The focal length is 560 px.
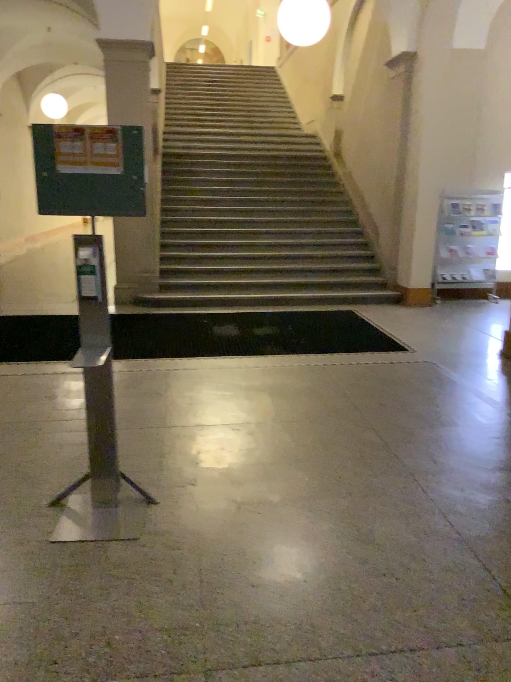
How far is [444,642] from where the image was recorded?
198cm

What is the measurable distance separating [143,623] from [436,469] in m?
1.87

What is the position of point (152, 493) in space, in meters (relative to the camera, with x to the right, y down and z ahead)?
(-0.53, 0.82, 2.92)

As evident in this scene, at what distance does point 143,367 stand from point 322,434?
1926mm

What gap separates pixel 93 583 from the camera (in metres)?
2.25

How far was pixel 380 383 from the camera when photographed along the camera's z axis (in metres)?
4.59

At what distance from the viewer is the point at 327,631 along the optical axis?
2.02 m

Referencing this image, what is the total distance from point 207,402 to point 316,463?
1181 mm

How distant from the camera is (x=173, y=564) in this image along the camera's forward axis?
7.77 ft

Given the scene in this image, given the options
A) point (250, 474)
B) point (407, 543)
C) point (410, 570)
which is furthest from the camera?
point (250, 474)

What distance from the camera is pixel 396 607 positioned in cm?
215

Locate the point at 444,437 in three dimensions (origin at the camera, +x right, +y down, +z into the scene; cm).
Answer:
(122, 66, 362)

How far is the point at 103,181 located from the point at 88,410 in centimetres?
111

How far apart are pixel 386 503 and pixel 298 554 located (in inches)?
24.7

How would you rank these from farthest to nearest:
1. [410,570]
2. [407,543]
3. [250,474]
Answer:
[250,474], [407,543], [410,570]

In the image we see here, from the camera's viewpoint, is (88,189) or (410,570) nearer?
(410,570)

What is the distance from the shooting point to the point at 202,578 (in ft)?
7.50

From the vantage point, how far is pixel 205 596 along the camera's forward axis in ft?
7.16

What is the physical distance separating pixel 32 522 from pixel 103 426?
21.4 inches

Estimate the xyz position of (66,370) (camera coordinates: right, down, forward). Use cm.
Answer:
(-163, 32, 491)

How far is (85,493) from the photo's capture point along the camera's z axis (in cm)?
289
